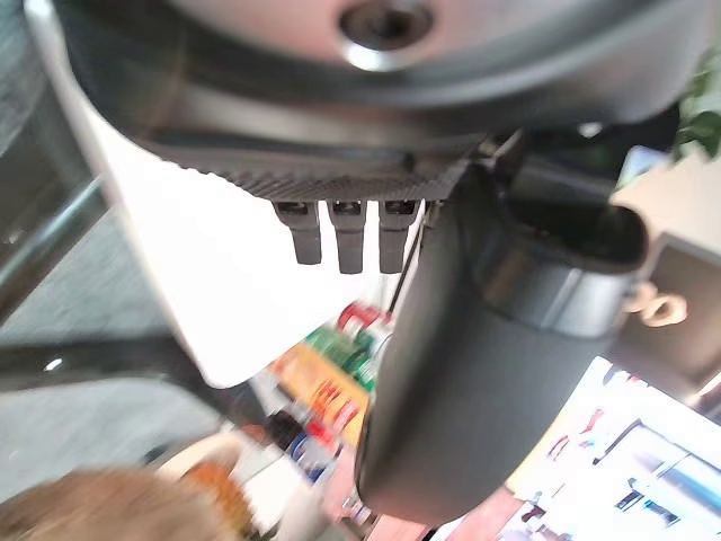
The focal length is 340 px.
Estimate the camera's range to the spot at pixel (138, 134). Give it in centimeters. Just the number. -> 5.5
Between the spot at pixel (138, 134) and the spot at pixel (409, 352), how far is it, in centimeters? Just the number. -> 6.0
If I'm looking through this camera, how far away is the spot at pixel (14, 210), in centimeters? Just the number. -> 19.7
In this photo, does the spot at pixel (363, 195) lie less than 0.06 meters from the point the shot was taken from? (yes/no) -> No.
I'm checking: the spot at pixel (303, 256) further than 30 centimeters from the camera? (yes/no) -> No.
